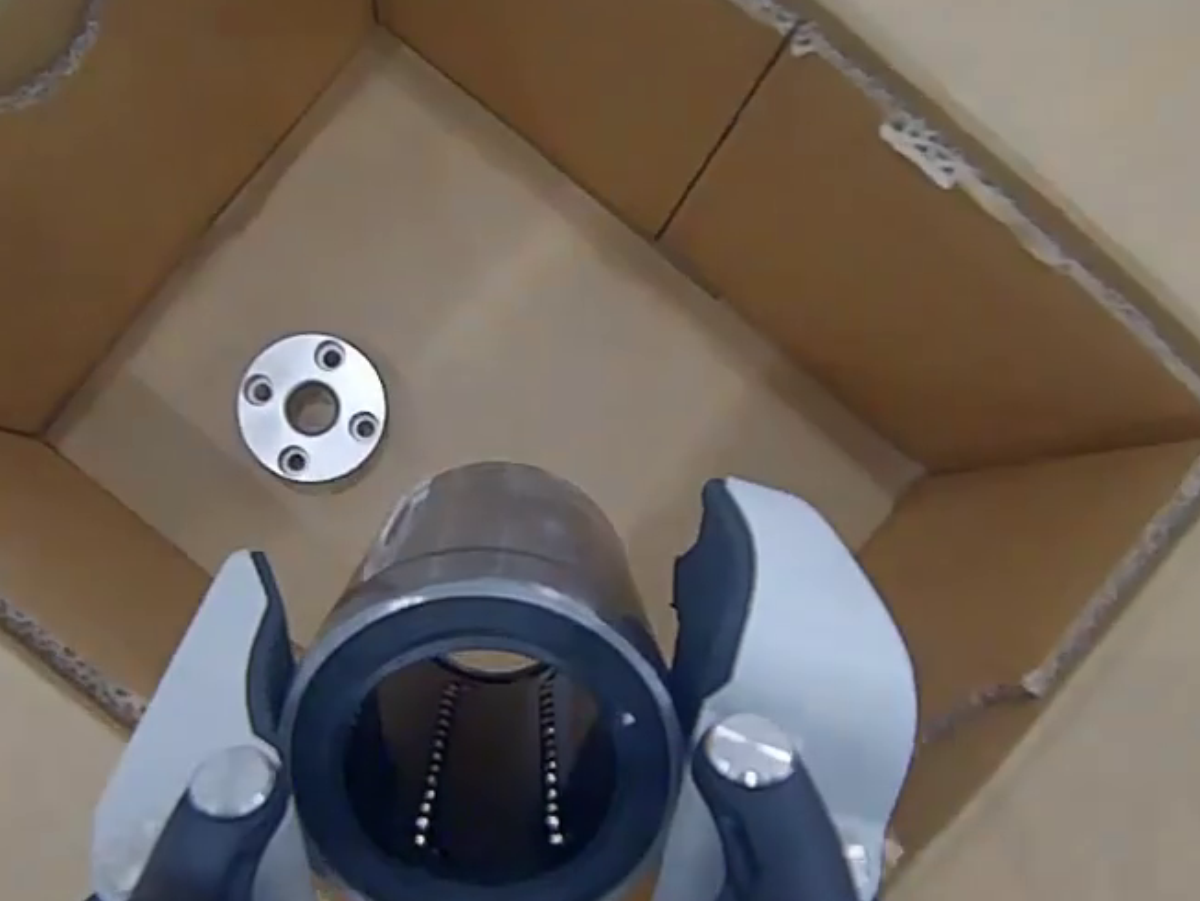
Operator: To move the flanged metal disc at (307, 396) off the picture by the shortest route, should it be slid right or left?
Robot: left
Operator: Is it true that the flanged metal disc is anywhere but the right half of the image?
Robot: yes
